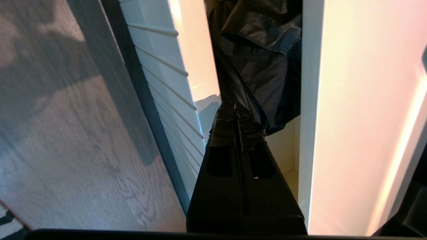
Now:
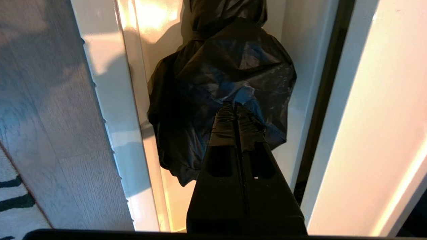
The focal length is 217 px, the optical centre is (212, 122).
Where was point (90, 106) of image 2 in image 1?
[66, 124]
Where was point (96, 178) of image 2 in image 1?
[92, 196]
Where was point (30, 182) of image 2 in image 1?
[23, 215]
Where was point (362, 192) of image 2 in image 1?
[362, 156]
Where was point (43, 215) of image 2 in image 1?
out of view
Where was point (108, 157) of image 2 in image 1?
[100, 172]
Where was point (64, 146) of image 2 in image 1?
[50, 171]
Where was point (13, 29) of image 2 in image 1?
out of view
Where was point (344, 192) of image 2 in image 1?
[341, 160]
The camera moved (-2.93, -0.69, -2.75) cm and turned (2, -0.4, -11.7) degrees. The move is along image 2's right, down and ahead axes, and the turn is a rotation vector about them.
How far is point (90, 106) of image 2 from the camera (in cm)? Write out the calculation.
Same point in image 1: (66, 124)
Lens distortion: small
Corrected for the turn = (66, 124) rotated by (-2, 0.4, 11.7) degrees = (70, 102)
Parallax in x = 70 − 90 = -20 px
Pixels from centre = 70 − 212 = -142 px
Depth = (focal length × move right − pixels from centre × move ahead) / parallax = (217 × (-2.93) − (-142) × (-2.75)) / (-20) = (-635.81 − 390.5) / (-20) = -1026.31 / (-20) = 51.3 cm
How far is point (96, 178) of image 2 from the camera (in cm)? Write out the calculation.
Same point in image 1: (92, 196)
Lens distortion: small
Corrected for the turn = (92, 196) rotated by (-2, 0.4, 11.7) degrees = (79, 178)
Parallax in x = 79 − 96 = -17 px
Pixels from centre = 79 − 212 = -133 px
Depth = (focal length × move right − pixels from centre × move ahead) / parallax = (217 × (-2.93) − (-133) × (-2.75)) / (-17) = (-635.81 − 365.75) / (-17) = -1001.56 / (-17) = 58.9 cm
